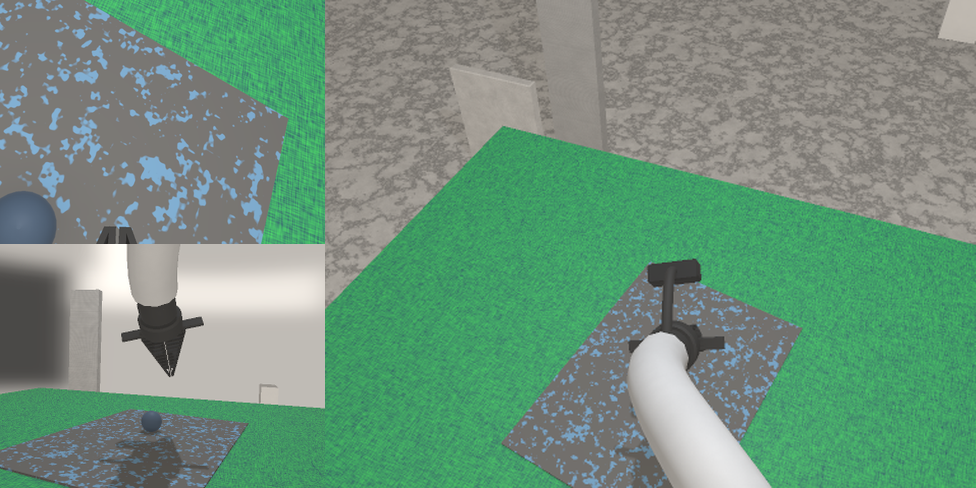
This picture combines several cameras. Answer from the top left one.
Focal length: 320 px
The left/right displacement of the ball relative to the tool tip is 5.1 cm to the left.
The photo places the ball at a depth of 16.2 cm.
